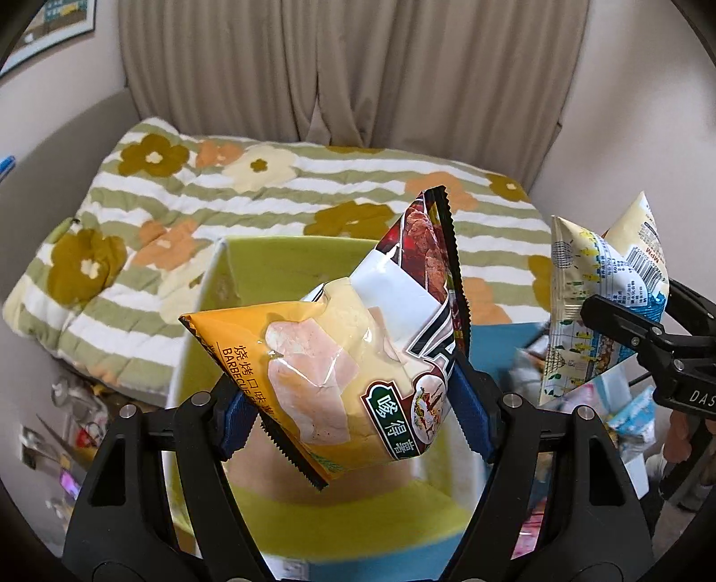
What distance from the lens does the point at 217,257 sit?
0.271 m

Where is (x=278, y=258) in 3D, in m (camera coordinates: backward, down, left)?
(-0.316, -0.018, 0.093)

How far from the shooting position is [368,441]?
0.082 m

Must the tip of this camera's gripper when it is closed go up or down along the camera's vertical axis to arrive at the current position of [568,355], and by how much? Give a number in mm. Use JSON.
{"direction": "down", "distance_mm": 49}

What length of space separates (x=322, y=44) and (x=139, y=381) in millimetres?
1216

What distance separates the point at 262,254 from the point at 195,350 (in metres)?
0.137

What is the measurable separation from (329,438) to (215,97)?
1.402 metres

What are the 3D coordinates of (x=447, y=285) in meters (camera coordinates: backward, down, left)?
(-0.100, 0.004, -0.034)

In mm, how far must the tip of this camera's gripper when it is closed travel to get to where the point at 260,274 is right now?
229

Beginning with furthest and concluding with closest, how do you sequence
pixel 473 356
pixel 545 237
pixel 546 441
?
pixel 545 237 > pixel 473 356 > pixel 546 441

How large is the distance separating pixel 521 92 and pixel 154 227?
1.553 metres

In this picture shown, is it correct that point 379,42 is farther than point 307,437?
Yes

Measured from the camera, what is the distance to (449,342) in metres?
0.096

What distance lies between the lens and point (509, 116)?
3.337 feet

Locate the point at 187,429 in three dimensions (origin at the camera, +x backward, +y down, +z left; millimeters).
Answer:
(-57, 43, 47)

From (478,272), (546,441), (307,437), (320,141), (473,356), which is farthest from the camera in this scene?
(320,141)

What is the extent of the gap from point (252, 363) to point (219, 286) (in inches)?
9.28

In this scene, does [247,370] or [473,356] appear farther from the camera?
[473,356]

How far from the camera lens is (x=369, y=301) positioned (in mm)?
94

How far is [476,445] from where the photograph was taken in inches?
2.78

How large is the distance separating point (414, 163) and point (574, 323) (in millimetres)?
961

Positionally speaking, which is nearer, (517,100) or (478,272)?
(478,272)

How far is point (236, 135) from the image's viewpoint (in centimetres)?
115.0

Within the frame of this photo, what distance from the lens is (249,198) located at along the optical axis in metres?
0.813

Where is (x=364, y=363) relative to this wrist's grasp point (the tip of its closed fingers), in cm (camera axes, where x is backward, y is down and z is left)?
(4.8, -0.7, -0.2)

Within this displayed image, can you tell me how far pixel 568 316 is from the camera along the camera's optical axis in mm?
222

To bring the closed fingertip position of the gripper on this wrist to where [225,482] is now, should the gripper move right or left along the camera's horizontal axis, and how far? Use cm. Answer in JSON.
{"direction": "left", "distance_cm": 3.1}
